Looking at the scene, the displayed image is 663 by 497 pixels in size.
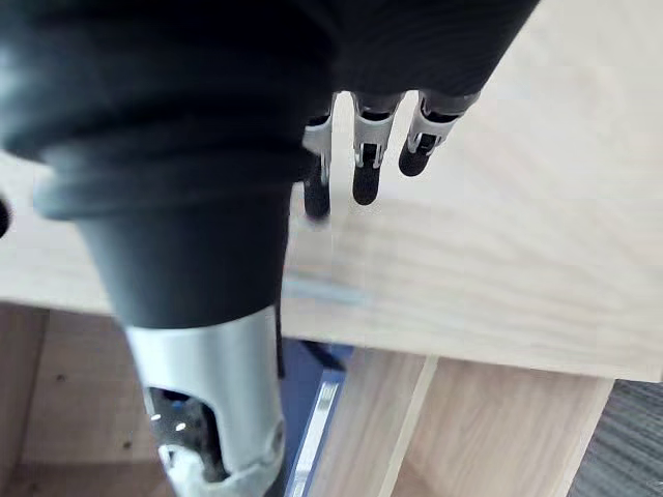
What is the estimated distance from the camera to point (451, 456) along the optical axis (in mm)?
685

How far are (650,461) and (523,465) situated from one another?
0.614 ft

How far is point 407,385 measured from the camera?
35.2 centimetres

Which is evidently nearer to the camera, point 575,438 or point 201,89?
point 201,89

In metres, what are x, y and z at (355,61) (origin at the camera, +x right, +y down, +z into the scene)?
(0.007, -0.041, 0.064)

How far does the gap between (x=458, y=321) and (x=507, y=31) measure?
25.6 cm

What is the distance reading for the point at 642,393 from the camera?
1.610 feet

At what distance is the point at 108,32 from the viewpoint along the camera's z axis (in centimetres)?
3.6

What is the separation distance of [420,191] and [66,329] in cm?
52.1

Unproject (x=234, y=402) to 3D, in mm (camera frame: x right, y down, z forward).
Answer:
(-15, 24, 54)

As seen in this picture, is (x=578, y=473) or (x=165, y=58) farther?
(x=578, y=473)

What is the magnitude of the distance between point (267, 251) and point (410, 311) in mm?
228

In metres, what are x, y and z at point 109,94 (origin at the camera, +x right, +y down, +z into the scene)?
(-0.026, -0.021, 0.038)

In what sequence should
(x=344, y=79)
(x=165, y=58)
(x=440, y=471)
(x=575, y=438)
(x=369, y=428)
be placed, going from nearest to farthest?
(x=165, y=58) → (x=344, y=79) → (x=369, y=428) → (x=575, y=438) → (x=440, y=471)

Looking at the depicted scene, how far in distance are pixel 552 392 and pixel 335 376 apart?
0.419m

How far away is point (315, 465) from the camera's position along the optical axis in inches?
17.74

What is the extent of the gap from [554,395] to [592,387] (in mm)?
60

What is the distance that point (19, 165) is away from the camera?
6.31 inches

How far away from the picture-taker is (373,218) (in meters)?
0.234

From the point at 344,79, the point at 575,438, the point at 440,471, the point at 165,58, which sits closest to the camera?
the point at 165,58

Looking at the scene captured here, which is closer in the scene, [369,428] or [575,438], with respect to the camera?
[369,428]

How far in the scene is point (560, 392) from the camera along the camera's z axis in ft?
1.791

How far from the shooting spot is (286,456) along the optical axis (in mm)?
467
